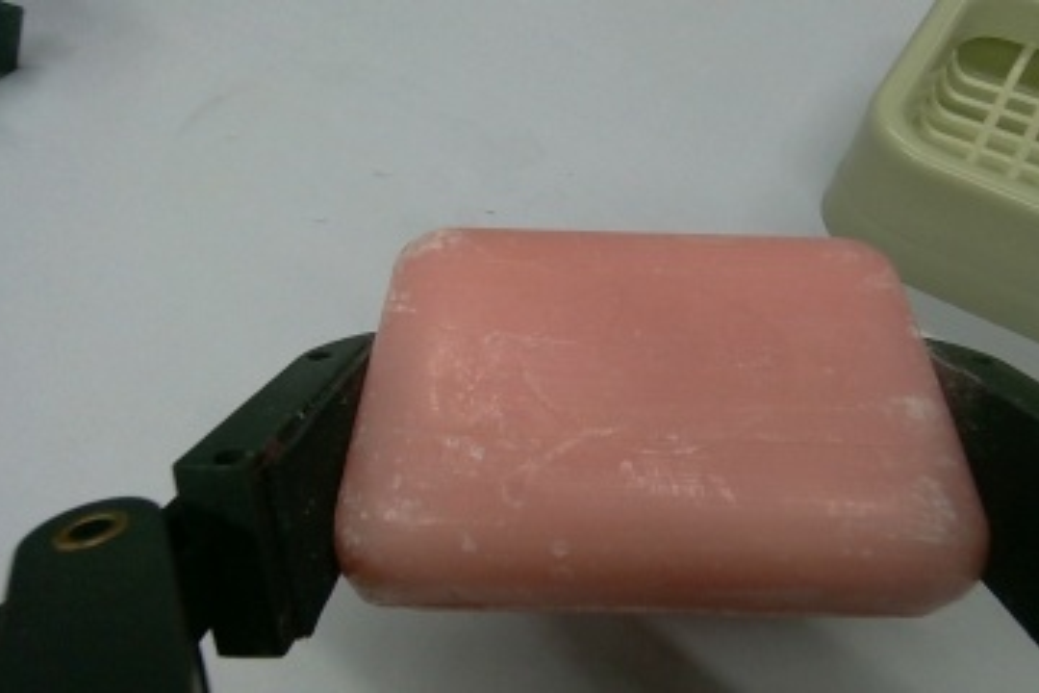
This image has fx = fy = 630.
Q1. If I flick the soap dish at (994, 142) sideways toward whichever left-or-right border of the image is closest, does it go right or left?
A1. right

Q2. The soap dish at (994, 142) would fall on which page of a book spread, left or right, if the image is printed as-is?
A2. right

